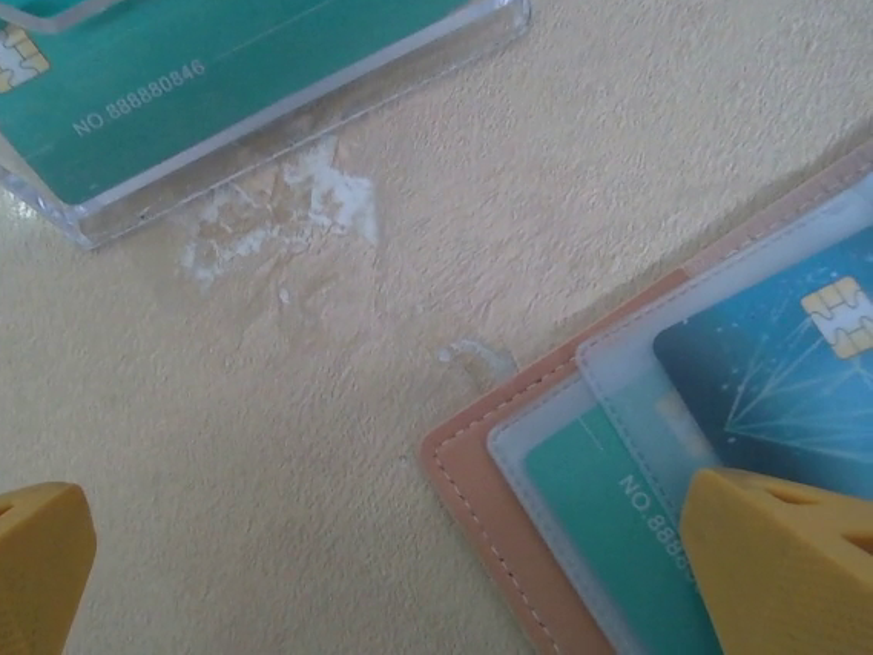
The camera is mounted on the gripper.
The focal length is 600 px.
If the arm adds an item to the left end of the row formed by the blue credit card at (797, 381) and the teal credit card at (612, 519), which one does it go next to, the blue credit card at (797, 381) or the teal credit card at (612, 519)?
The teal credit card.
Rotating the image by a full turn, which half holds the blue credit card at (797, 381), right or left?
Right.
